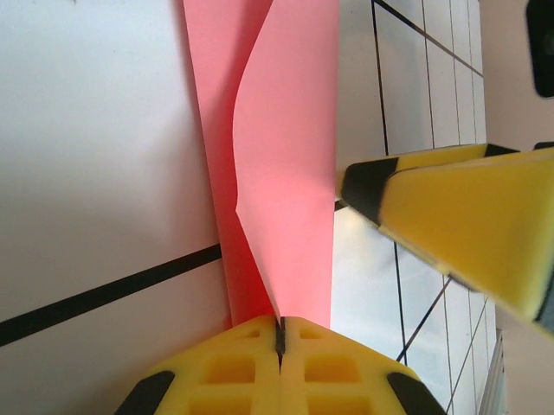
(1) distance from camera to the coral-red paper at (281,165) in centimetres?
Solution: From where the picture was taken, the coral-red paper at (281,165) is about 9.8 centimeters away.
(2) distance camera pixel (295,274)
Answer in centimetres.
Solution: The range from the camera to pixel (295,274) is 10.4 centimeters.
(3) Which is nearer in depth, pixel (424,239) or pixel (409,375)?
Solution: The nearer to the camera, of pixel (424,239) and pixel (409,375), is pixel (409,375).
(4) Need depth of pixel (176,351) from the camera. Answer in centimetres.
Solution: Pixel (176,351) appears at a camera distance of 8.2 centimeters.
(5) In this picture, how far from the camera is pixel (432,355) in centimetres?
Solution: Relative to the camera, pixel (432,355) sits at a depth of 25.1 centimeters.
